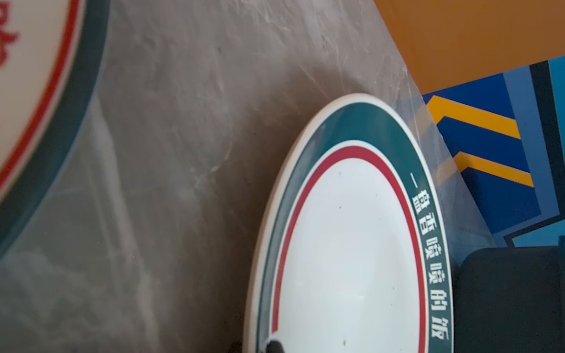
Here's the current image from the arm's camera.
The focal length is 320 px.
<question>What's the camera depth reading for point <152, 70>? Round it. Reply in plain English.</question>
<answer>Maybe 9 cm.</answer>
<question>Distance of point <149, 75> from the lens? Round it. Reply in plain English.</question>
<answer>It's 9 cm away.</answer>
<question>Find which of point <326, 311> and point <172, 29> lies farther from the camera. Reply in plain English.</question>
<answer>Point <326, 311>, I'd say.</answer>
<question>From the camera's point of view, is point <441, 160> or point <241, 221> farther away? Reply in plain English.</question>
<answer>Probably point <441, 160>.</answer>
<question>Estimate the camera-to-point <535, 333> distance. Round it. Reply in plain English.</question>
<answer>It's roughly 22 cm from the lens.</answer>
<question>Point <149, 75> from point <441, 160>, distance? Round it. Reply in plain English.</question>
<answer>It's about 28 cm.</answer>
